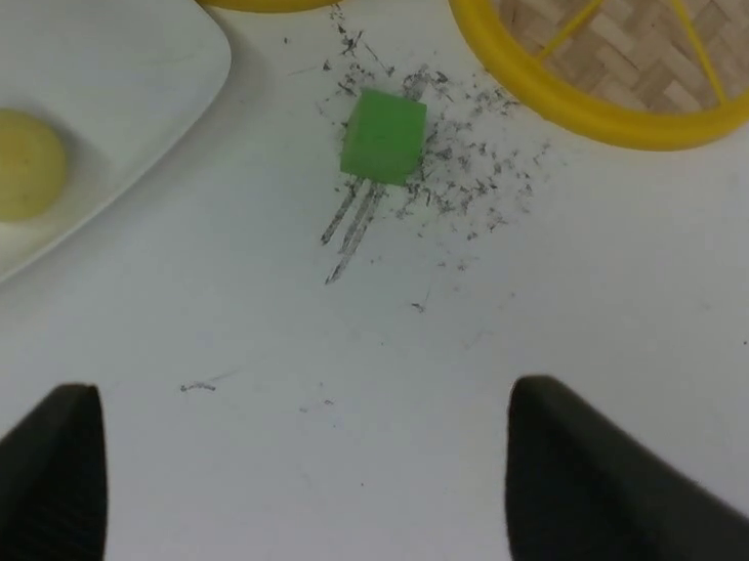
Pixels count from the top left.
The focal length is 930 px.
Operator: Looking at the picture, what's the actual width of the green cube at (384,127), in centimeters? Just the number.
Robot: 3.7
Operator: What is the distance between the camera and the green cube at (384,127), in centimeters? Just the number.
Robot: 44.7
